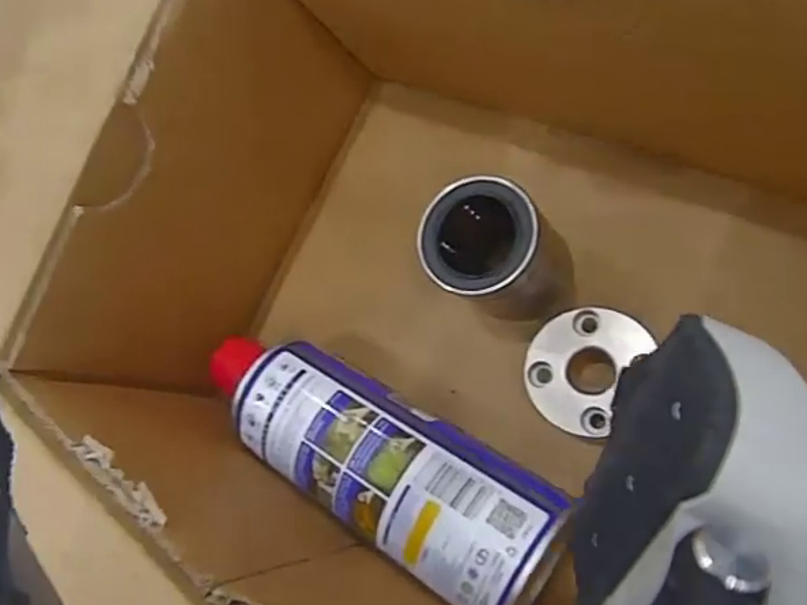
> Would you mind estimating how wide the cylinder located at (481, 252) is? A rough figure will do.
5 centimetres
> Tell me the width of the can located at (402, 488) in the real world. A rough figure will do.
6 centimetres
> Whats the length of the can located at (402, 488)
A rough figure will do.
17 centimetres
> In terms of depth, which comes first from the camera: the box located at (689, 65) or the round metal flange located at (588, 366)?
The box
